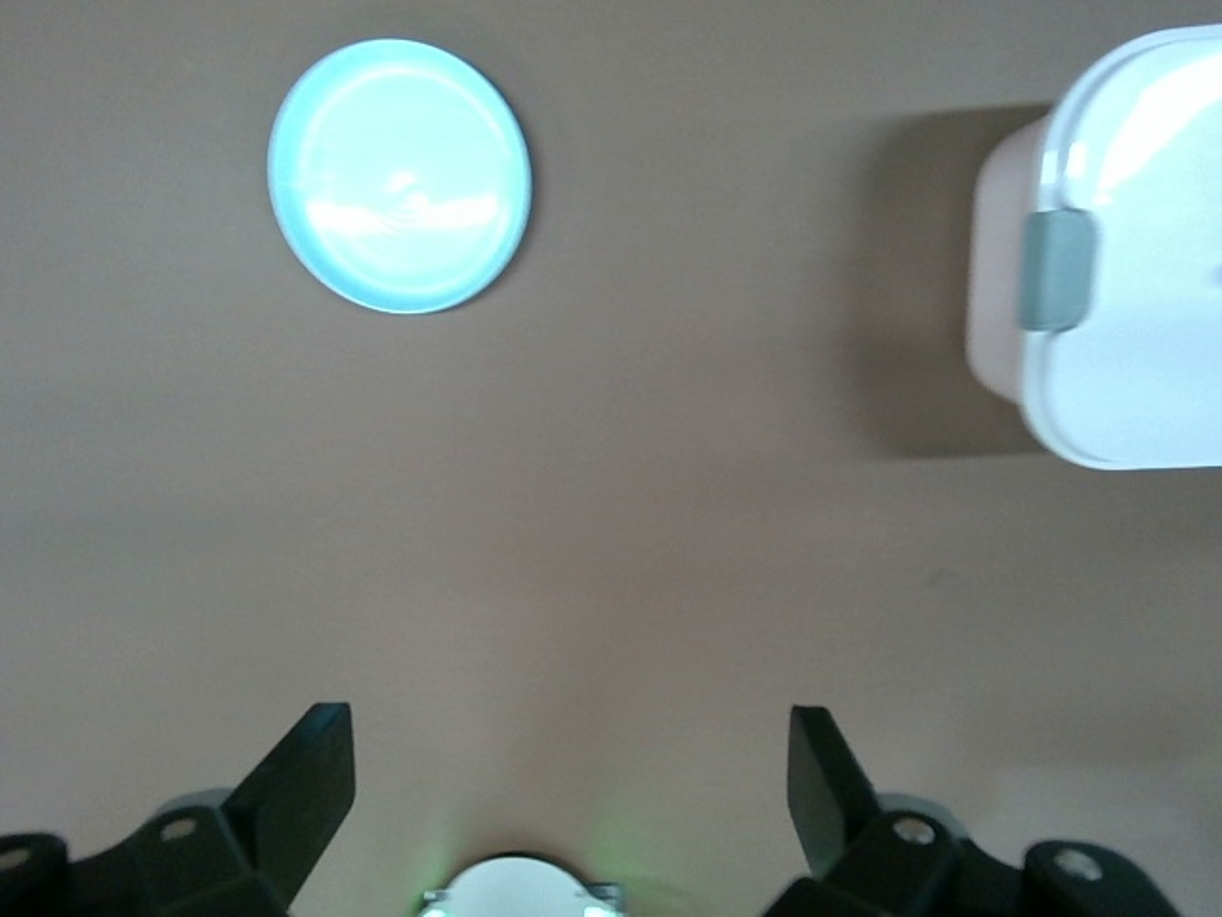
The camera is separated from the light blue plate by 53.2 centimeters.
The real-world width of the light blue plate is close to 18.6 centimeters.
